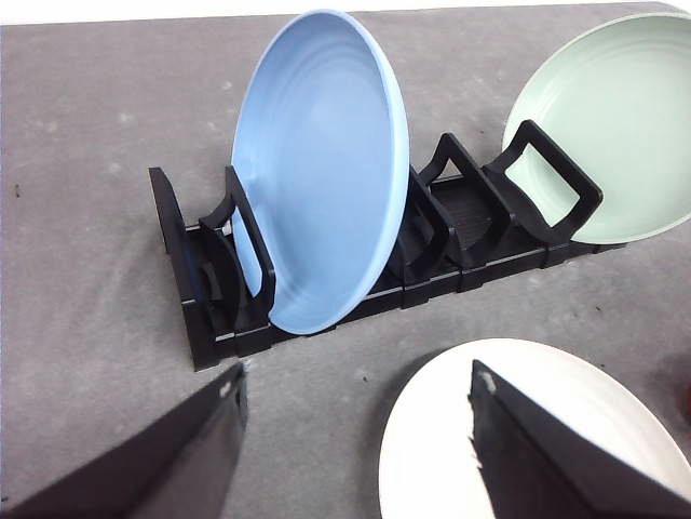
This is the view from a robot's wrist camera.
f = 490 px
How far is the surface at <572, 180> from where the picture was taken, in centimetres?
The surface at <572, 180> sits about 41.7 centimetres away.
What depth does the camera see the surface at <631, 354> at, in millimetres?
Roughly 397 millimetres from the viewpoint.
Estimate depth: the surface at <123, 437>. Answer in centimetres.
30.1 centimetres.
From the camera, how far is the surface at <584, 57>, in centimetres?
Looks like 45.7 centimetres.
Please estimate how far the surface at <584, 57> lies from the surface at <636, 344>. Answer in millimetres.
Estimated: 262 millimetres.
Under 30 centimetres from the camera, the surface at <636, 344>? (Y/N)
N
